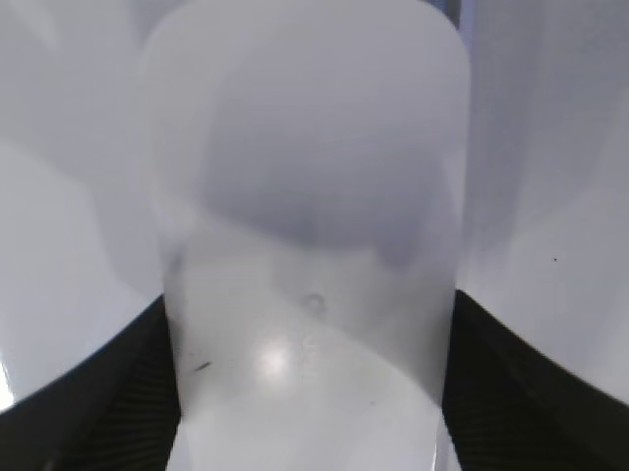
| sensor-to-spot at pixel [197, 379] distance (centimetres) | 10.8 |
| the spot at pixel [465, 426] distance to camera (centimetres) | 9.9 |
| est. distance the spot at pixel [270, 90] to the spot at pixel [141, 256] (centimetres) | 9.2 |
| the spot at pixel [270, 90] camera range (centimetres) | 9.2 |
